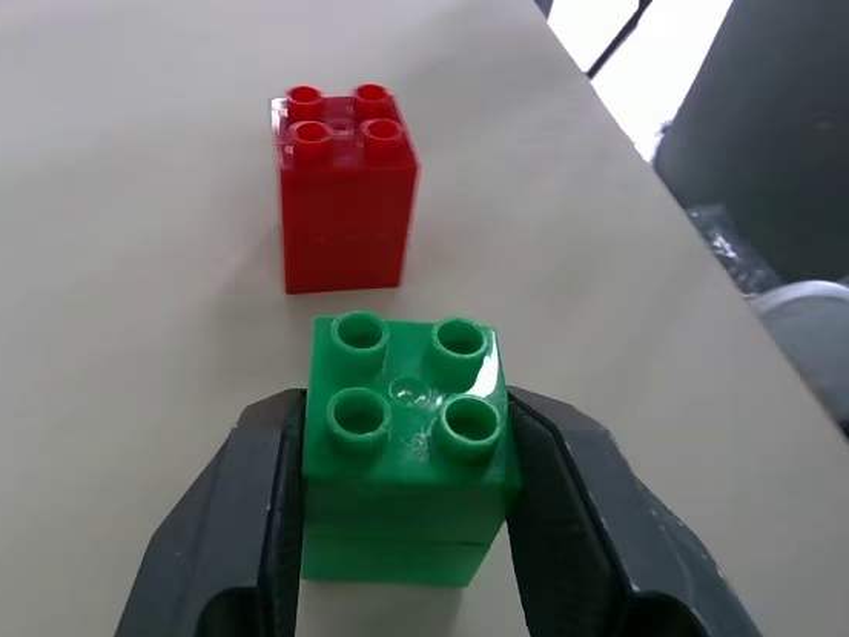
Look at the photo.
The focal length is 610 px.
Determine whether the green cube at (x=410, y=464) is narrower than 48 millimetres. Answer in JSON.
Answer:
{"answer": true}
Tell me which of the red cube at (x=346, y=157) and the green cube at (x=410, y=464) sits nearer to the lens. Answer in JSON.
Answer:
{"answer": "green cube"}
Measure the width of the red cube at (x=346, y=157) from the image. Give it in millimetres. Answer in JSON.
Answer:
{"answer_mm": 31}
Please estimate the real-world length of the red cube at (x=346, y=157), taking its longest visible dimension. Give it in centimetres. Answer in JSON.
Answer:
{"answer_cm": 4.9}
